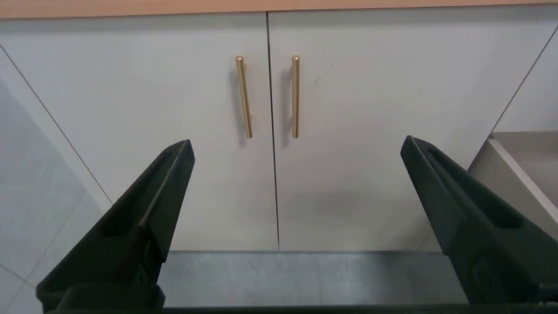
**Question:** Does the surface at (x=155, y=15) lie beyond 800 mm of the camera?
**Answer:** Nope.

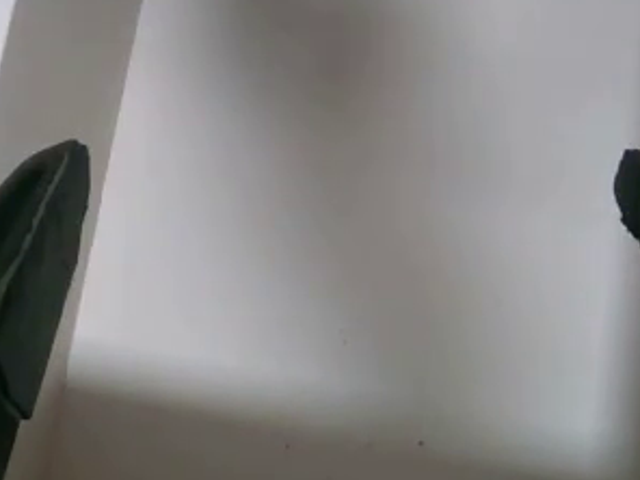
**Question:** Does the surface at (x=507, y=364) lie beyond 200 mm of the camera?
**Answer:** Yep.

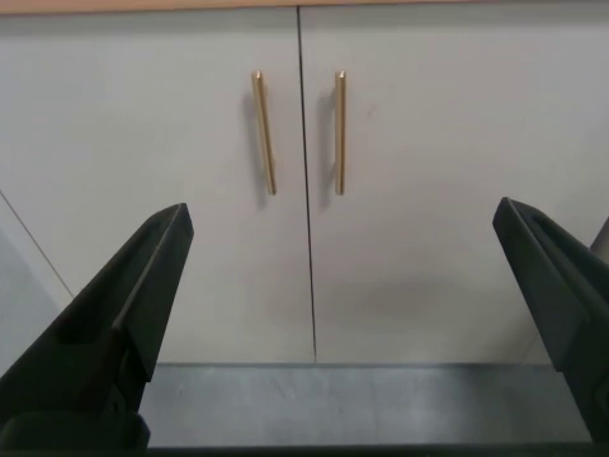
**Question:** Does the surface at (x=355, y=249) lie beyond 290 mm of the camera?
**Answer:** Yep.

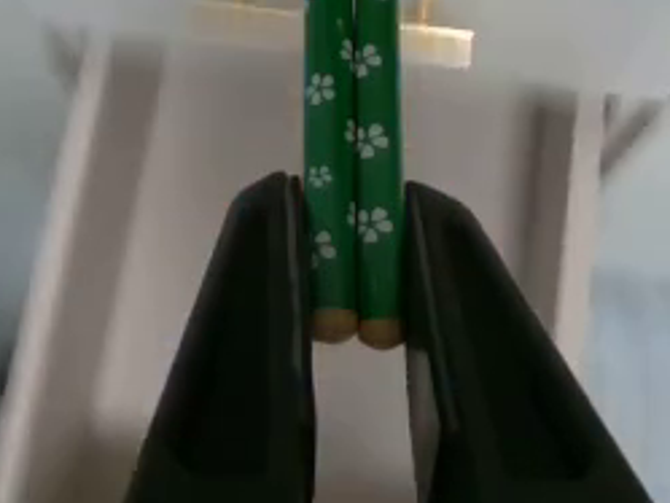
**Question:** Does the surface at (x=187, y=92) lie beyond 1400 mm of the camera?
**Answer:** Nope.

